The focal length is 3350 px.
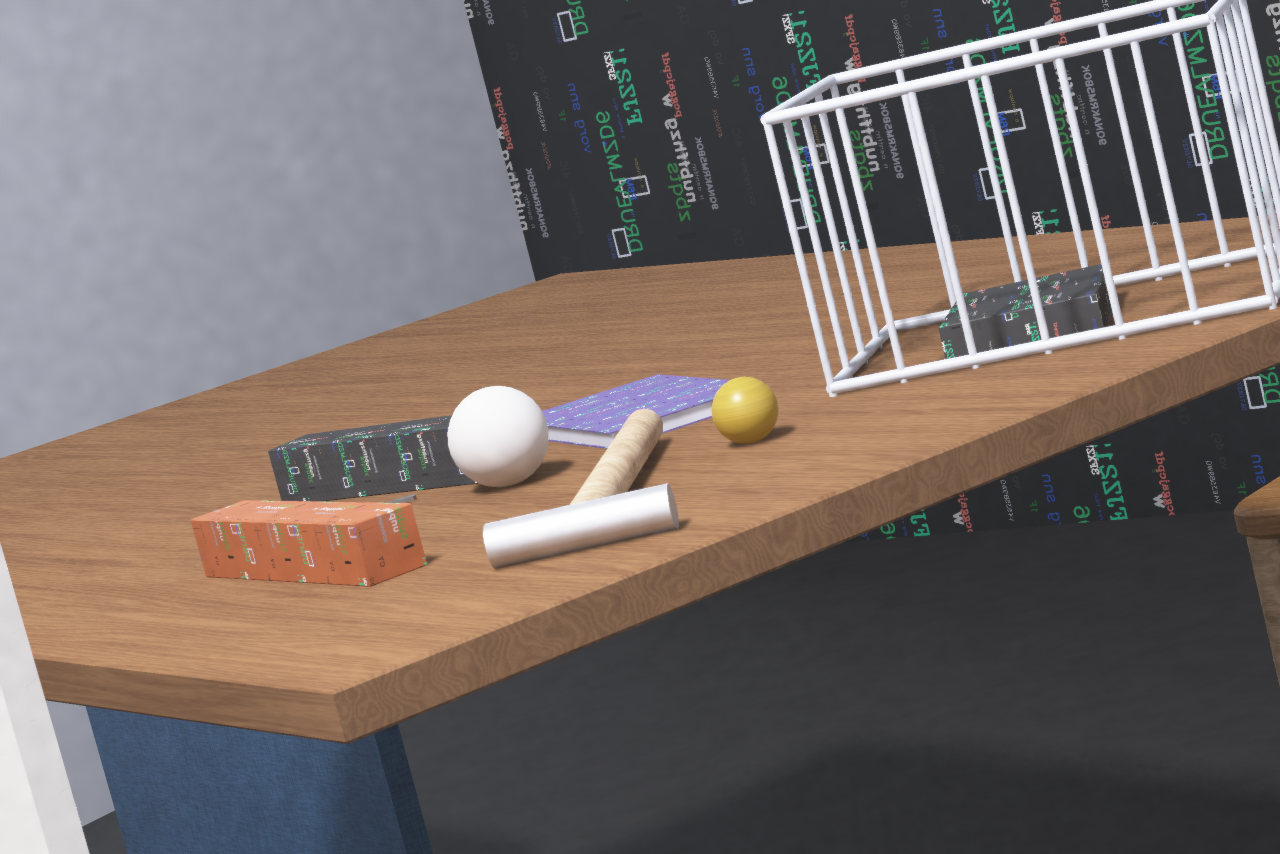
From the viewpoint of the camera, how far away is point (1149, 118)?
214.2 cm

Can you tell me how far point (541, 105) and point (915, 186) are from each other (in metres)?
0.755

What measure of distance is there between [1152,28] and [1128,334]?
199 mm

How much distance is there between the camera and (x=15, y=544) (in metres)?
2.498

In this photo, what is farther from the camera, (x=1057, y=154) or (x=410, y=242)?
(x=410, y=242)

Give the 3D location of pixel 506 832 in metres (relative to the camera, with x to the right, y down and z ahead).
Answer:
(-0.173, 0.527, 4.348)

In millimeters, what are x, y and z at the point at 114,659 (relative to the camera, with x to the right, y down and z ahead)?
(-308, 136, 1961)

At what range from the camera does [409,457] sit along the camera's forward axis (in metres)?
2.278

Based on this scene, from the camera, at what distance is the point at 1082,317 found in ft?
7.312

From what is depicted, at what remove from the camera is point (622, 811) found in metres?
4.309

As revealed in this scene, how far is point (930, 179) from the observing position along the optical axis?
2.188 meters

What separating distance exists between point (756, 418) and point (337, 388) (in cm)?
87.2

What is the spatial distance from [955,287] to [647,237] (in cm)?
347.4

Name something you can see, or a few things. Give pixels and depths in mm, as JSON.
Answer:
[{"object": "ball", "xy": [745, 410], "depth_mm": 2117}]

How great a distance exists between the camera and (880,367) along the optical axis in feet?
7.570

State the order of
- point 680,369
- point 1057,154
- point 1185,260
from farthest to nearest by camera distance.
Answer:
1. point 680,369
2. point 1057,154
3. point 1185,260

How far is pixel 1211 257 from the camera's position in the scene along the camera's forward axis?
2365 millimetres

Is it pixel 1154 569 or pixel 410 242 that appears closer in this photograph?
pixel 1154 569
